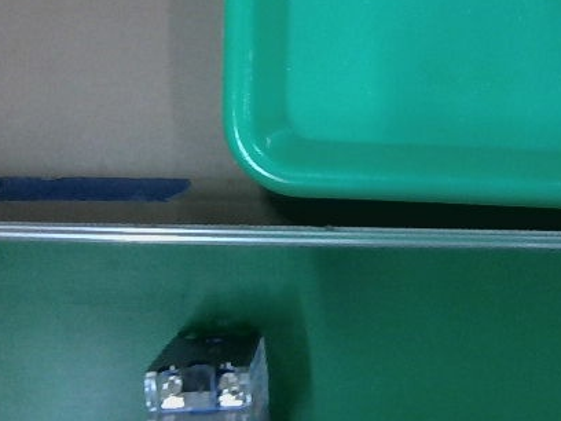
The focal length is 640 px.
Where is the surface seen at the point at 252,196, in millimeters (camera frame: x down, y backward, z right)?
(-6, -269, -12)

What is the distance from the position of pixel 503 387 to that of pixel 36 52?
0.220 m

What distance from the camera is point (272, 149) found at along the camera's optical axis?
24.7 cm

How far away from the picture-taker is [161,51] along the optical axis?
265 mm

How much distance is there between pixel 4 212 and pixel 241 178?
0.330 ft

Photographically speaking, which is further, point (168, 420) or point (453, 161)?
point (453, 161)

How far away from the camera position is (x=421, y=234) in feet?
0.658

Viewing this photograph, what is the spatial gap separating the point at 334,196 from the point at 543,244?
0.080m

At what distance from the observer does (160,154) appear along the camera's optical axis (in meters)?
0.271

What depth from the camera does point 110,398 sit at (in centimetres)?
21.5

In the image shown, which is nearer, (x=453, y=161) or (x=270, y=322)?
(x=270, y=322)

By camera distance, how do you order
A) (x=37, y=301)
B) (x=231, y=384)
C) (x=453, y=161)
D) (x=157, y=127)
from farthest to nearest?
(x=157, y=127) → (x=453, y=161) → (x=37, y=301) → (x=231, y=384)

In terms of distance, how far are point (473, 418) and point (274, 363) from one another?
0.069 meters

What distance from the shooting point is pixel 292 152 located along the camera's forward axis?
251 millimetres

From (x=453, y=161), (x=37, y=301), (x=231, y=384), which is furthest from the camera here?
(x=453, y=161)

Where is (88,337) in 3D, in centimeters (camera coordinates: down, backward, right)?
(4.1, -21.3, -6.2)

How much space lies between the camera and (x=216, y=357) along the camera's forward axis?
197 millimetres

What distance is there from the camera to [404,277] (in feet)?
0.659

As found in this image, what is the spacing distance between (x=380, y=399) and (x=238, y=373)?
0.050 metres

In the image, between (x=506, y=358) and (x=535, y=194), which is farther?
(x=535, y=194)

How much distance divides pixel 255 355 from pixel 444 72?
13.6cm

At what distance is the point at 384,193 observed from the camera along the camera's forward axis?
0.238 metres

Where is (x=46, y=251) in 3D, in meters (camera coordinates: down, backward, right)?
(0.013, -0.210, -0.074)
